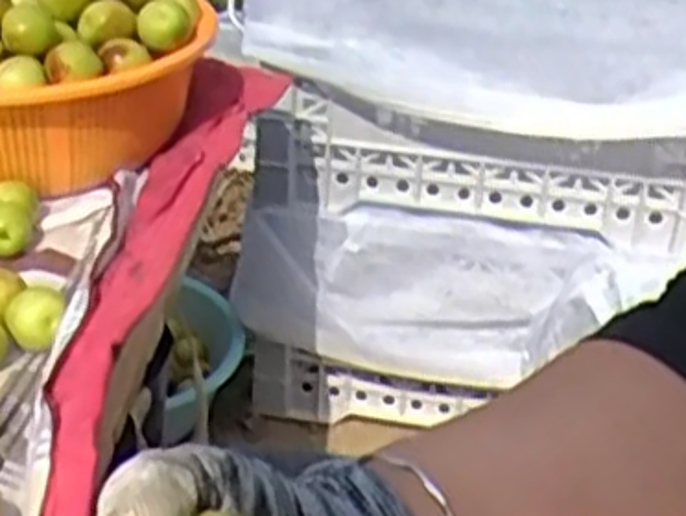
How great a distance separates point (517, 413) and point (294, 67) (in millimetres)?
588

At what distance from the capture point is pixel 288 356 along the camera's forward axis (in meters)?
1.115

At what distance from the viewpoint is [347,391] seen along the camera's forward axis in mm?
1116

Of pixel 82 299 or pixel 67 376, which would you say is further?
pixel 82 299

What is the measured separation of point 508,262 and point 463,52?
0.200 metres

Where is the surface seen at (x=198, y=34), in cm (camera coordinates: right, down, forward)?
(-9.4, -14.6, 72.7)

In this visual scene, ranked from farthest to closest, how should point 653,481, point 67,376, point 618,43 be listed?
point 618,43 → point 67,376 → point 653,481

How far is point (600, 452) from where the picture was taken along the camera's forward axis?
1.228 ft

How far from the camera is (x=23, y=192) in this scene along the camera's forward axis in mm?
664

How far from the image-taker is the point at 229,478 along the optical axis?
298 millimetres

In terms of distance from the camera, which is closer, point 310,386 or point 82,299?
point 82,299

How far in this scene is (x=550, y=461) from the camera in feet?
1.213

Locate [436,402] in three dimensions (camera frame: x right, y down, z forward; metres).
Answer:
(0.090, 0.140, 1.105)

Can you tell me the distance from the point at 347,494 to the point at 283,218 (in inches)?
27.84

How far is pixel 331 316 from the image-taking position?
1.042 metres

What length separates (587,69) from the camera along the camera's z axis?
92.0 cm

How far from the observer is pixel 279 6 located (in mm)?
937

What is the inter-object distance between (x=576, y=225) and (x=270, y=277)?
0.971 feet

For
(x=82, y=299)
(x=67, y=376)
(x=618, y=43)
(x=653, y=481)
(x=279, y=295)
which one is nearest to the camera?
(x=653, y=481)

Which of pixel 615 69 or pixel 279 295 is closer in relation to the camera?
pixel 615 69

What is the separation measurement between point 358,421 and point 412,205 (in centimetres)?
24.3

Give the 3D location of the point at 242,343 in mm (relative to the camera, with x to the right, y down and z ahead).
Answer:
(-100, 85, 1118)

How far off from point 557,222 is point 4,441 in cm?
62.2
